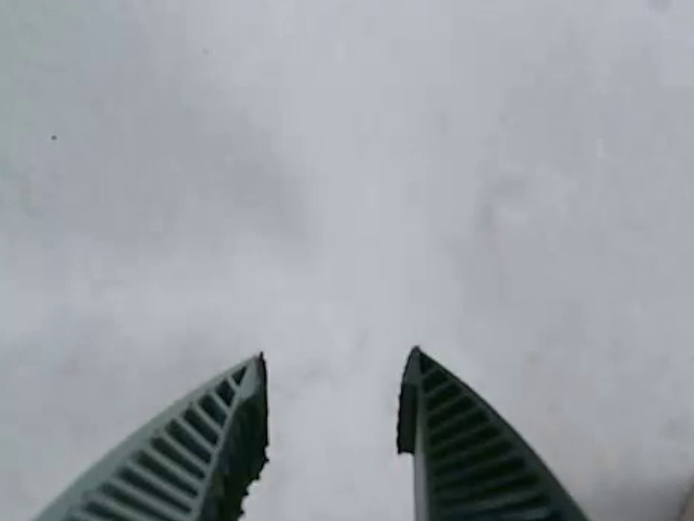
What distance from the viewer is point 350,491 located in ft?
0.522

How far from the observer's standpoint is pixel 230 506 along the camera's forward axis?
0.337 ft

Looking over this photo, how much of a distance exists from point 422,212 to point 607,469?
0.254 ft

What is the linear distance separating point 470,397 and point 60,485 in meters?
0.093

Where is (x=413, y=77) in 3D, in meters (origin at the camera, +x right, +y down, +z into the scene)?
(0.014, -0.039, 0.148)

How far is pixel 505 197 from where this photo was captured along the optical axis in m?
0.155

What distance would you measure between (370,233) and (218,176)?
0.035 m

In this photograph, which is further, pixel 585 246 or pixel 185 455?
pixel 585 246

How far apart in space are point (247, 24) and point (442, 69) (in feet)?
0.140

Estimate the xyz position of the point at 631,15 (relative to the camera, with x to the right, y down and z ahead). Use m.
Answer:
(0.062, -0.053, 0.154)

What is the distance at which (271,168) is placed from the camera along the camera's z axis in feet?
0.476

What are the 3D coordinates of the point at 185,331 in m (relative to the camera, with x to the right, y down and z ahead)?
(-0.035, 0.015, 0.147)

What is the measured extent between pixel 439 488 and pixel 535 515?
0.013 meters

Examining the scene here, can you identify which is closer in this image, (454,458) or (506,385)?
(454,458)

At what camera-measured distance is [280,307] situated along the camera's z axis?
150 mm

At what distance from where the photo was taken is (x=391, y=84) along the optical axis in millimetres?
147

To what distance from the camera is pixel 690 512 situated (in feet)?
0.562

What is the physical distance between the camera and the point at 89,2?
134 mm

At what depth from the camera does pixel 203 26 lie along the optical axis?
13.9cm

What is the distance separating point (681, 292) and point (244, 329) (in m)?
0.101
